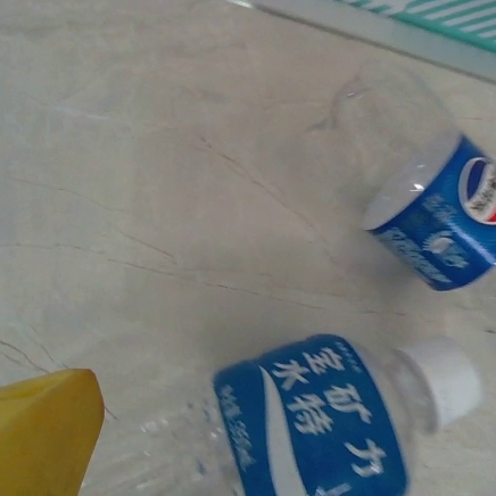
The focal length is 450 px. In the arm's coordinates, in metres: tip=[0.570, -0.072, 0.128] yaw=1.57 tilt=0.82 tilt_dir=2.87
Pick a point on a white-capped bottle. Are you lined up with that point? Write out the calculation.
White-capped bottle: at (335, 416)
Spot straight below the gripper: (282, 389)
Gap right in the picture ~ 0.015 m
Gap up in the picture ~ -0.008 m
Picture right, in the arm's axes = (cos(yaw), sin(yaw)) = (cos(1.57), sin(1.57)) = (0.001, 1.000)
Picture up, in the arm's axes = (-sin(yaw), cos(yaw)) = (-1.000, 0.001)
Move = gap right * picture right + gap up * picture up = 0.015 * (0.001, 1.000) + (-0.008) * (-1.000, 0.001) = (0.008, 0.015) m
New position = tip + move = (0.570, -0.072) + (0.008, 0.015) = (0.578, -0.057) m
Length of the move = sqrt(0.008**2 + 0.015**2) = 0.017 m
Lined up (within 0.02 m)? 0.017 < 0.02, so yes
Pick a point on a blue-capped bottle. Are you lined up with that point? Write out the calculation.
Blue-capped bottle: at (460, 217)
Spot straight below the gripper: (282, 389)
Gap right in the picture ~ 0.065 m
Gap up in the picture ~ 0.058 m
Picture right, in the arm's axes = (cos(yaw), sin(yaw)) = (cos(1.57), sin(1.57)) = (0.001, 1.000)
Picture up, in the arm's axes = (-sin(yaw), cos(yaw)) = (-1.000, 0.001)
Move = gap right * picture right + gap up * picture up = 0.065 * (0.001, 1.000) + 0.058 * (-1.000, 0.001) = (-0.058, 0.065) m
New position = tip + move = (0.570, -0.072) + (-0.058, 0.065) = (0.512, -0.007) m
Length of the move = sqrt((-0.058)**2 + 0.065**2) = 0.087 m
Lined up (within 0.02 m)? 0.087 >= 0.02, so no
